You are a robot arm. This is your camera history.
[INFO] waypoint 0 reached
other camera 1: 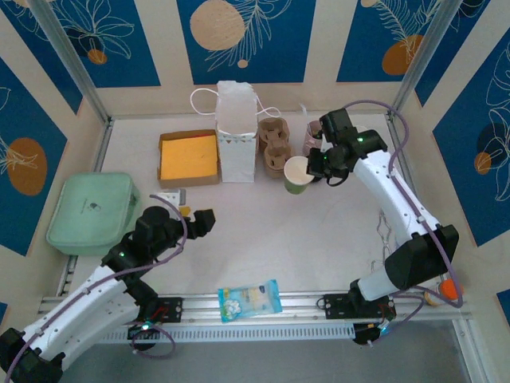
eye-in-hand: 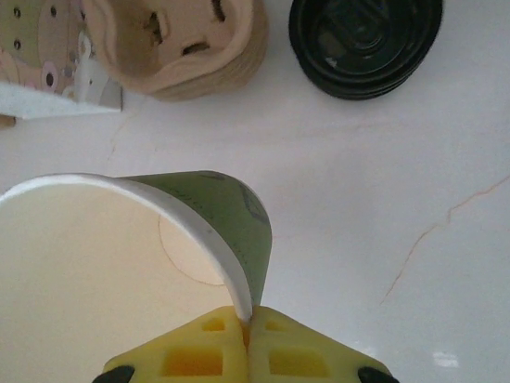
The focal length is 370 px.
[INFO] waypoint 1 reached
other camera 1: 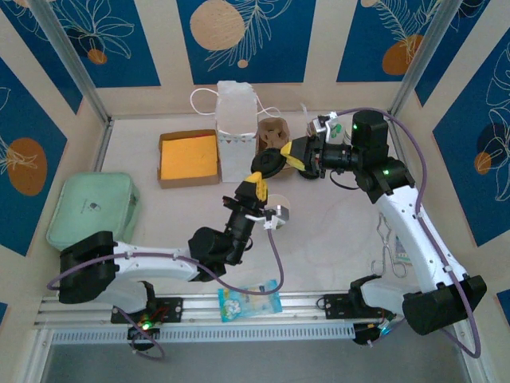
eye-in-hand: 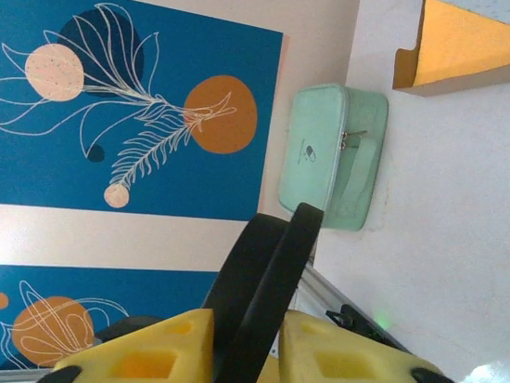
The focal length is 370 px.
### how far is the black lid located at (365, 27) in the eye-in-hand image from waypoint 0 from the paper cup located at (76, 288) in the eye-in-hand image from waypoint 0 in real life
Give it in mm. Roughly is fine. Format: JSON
{"answer_mm": 233}

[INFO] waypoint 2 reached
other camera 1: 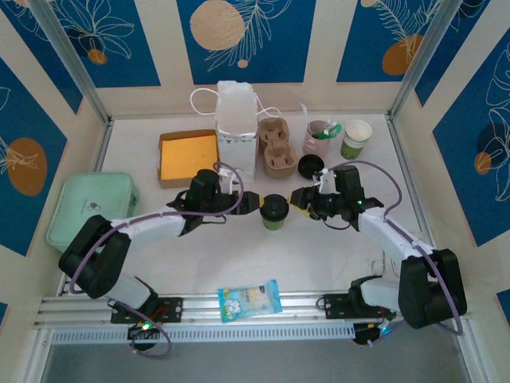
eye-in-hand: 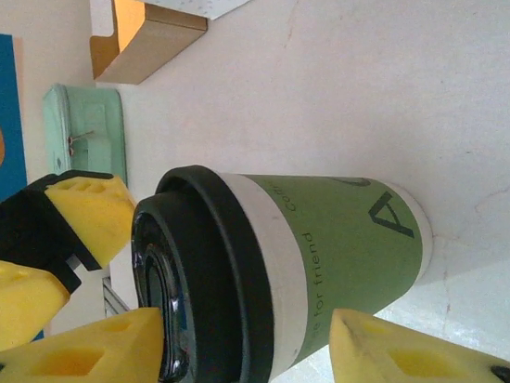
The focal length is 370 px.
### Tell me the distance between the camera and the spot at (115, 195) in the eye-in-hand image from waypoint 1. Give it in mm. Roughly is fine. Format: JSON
{"answer_mm": 733}

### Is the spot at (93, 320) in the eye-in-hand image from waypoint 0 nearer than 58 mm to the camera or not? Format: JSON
{"answer": false}

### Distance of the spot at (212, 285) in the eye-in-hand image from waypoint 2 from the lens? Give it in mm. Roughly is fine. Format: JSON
{"answer_mm": 104}

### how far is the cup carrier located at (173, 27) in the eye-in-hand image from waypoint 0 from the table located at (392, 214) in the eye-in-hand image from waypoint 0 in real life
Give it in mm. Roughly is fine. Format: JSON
{"answer_mm": 211}

